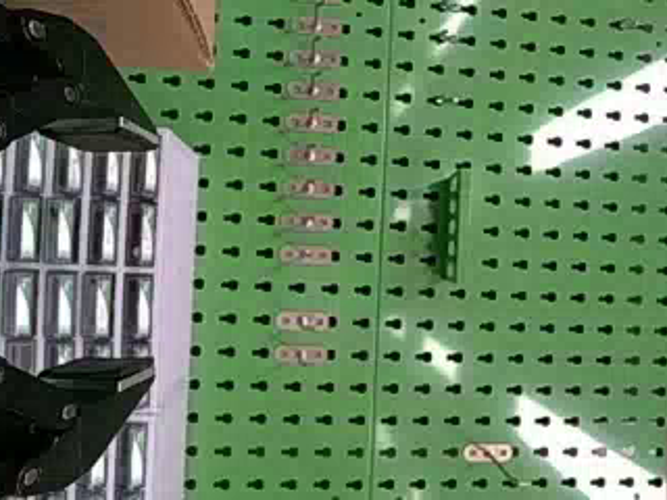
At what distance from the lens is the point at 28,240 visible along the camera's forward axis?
50.3 centimetres

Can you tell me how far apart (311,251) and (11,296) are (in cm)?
36.5

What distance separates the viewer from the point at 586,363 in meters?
0.69

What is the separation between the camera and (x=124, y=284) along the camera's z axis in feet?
1.69

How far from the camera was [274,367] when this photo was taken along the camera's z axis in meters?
0.66

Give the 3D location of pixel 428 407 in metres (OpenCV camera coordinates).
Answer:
(0.144, 0.239, 0.674)

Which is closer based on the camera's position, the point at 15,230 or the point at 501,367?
the point at 15,230

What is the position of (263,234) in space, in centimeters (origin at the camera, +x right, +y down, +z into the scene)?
(-10.2, -2.3, 66.7)

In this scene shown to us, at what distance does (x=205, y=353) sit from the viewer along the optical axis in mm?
659

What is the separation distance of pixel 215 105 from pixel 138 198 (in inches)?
8.69

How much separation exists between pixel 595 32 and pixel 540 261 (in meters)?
0.38

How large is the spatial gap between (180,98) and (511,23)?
0.52 m

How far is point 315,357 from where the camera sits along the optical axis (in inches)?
26.20

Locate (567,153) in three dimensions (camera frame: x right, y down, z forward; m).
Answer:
(0.369, -0.153, 0.693)

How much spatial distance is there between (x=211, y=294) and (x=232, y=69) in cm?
33.3

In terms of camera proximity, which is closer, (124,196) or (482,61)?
(124,196)

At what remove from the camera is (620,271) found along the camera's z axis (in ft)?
2.27

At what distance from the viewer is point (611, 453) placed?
0.69 meters

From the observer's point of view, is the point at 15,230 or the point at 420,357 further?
the point at 420,357

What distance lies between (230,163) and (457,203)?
0.33 meters

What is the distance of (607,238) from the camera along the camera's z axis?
701mm
